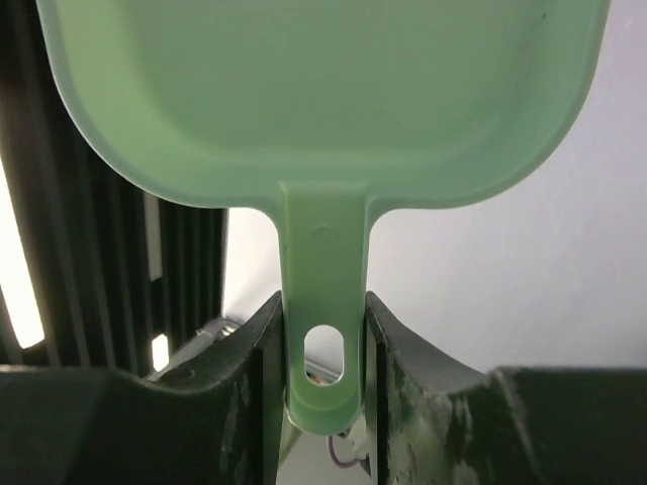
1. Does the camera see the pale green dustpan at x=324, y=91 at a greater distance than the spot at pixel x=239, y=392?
Yes
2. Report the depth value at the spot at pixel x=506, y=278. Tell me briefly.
28.9 inches from the camera.
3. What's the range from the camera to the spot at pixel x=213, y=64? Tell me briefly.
About 4.8 inches.
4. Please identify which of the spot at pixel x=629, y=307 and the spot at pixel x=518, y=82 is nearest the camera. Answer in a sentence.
That's the spot at pixel x=518, y=82.
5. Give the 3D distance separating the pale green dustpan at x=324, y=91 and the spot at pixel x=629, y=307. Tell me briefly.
Estimated: 29.9 inches.
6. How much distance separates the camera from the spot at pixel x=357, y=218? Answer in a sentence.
It's 4.5 inches away.
